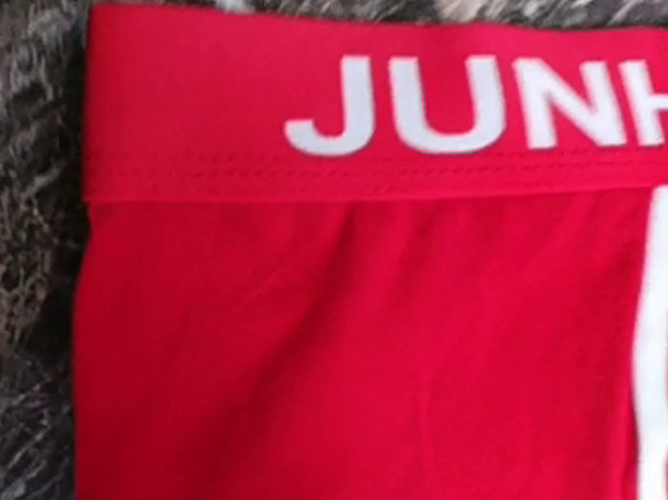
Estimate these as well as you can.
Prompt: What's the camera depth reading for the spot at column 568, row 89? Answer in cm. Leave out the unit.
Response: 12.5

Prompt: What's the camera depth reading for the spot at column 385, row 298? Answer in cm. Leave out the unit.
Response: 12.2

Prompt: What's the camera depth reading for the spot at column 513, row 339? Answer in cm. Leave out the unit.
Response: 12.6

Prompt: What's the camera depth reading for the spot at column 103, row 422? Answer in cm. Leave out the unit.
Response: 11.6

